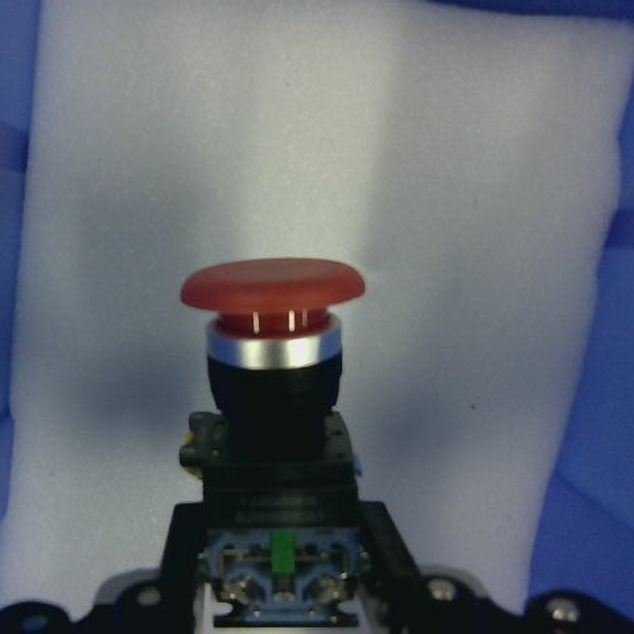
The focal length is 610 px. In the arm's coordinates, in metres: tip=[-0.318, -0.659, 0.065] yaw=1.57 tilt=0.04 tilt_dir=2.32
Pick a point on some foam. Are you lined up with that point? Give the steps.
Foam: at (428, 145)
Going straight down, the gripper lands at: (277, 538)
Error right in the picture ≈ 0.049 m
Error up in the picture ≈ 0.104 m
Picture right, in the arm's axes = (cos(yaw), sin(yaw)) = (cos(1.57), sin(1.57)) = (0.001, 1.000)
Picture up, in the arm's axes = (-sin(yaw), cos(yaw)) = (-1.000, 0.001)
Move = error right × picture right + error up × picture up = 0.049 × (0.001, 1.000) + 0.104 × (-1.000, 0.001) = (-0.104, 0.049) m
Target = tip + move = (-0.318, -0.659) + (-0.104, 0.049) = (-0.422, -0.610) m
Length of the move = √((-0.104)² + 0.049²) = 0.115 m
Lined up (within 0.02 m)? 0.115 ≥ 0.02, so no
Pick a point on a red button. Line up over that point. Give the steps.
Red button: at (275, 296)
Going straight down, the gripper lands at: (277, 538)
Error right in the picture ≈ -0.001 m
Error up in the picture ≈ 0.064 m
Picture right, in the arm's axes = (cos(yaw), sin(yaw)) = (cos(1.57), sin(1.57)) = (0.001, 1.000)
Picture up, in the arm's axes = (-sin(yaw), cos(yaw)) = (-1.000, 0.001)
Move = error right × picture right + error up × picture up = -0.001 × (0.001, 1.000) + 0.064 × (-1.000, 0.001) = (-0.064, -0.001) m
Target = tip + move = (-0.318, -0.659) + (-0.064, -0.001) = (-0.382, -0.660) m
Length of the move = √((-0.064)² + (-0.001)²) = 0.064 m
Lined up before moving (within 0.02 m)? 0.064 ≥ 0.02, so no
